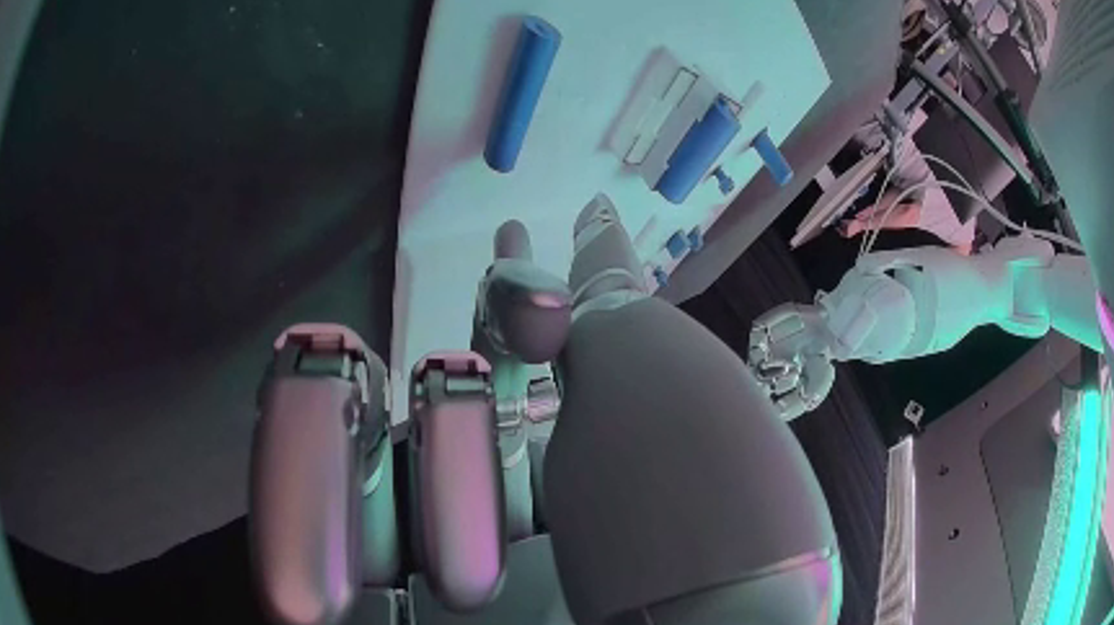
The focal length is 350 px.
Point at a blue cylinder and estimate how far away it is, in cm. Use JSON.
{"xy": [536, 50], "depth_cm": 10.0}
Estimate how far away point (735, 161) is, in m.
0.29
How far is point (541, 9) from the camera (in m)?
0.10
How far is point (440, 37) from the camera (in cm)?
9.3
